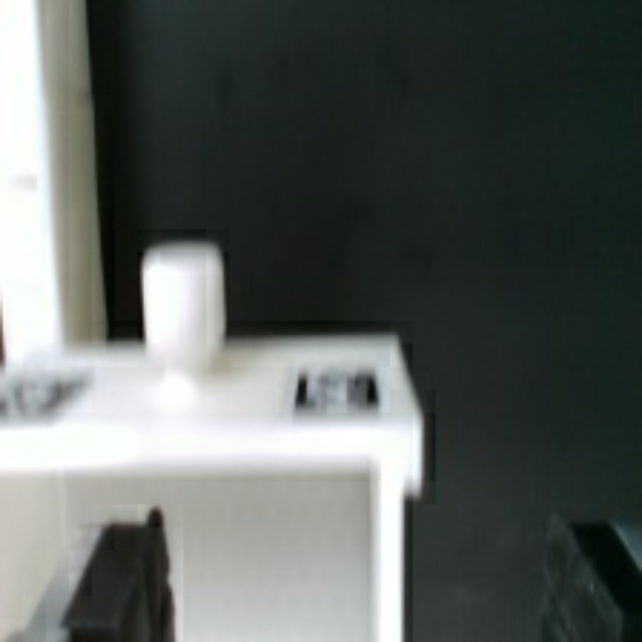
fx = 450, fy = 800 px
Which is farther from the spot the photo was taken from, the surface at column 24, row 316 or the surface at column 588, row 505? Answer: The surface at column 588, row 505
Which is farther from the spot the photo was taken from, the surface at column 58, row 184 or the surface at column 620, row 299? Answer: The surface at column 620, row 299
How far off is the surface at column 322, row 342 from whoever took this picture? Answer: 18.2cm
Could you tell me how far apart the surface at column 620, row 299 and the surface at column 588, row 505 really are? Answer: 5.0cm
